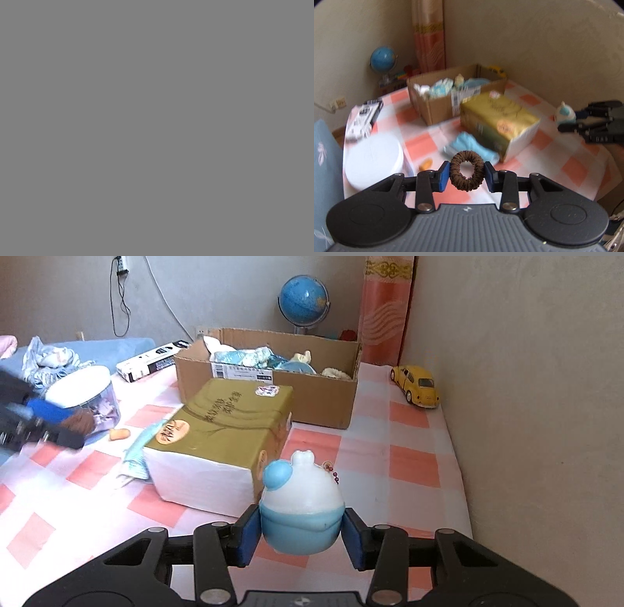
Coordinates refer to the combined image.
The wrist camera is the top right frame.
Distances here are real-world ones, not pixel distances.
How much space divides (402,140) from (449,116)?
11.3 centimetres

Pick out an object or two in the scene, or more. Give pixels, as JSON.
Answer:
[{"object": "brown ribbed hair scrunchie", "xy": [467, 173]}]

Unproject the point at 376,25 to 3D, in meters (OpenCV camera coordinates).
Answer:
(-0.684, -0.796, 0.709)

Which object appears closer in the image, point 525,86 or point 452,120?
point 452,120

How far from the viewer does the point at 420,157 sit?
0.820ft

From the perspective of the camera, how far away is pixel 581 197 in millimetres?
51

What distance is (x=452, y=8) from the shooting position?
1.877 ft

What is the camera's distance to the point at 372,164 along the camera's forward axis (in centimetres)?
15.7

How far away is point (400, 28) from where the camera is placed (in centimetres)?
84.6

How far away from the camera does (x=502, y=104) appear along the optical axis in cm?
26.7

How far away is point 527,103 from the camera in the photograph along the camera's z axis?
38.2 cm

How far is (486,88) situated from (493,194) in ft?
0.757

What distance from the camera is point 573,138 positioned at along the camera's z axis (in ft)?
0.922

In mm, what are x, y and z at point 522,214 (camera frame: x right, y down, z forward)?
(24, 36, 52)

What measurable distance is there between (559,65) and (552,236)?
43.1 centimetres

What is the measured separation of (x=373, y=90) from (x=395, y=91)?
0.300m

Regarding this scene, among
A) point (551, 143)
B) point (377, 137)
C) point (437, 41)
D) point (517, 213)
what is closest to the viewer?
point (517, 213)

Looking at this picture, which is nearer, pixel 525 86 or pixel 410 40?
pixel 525 86
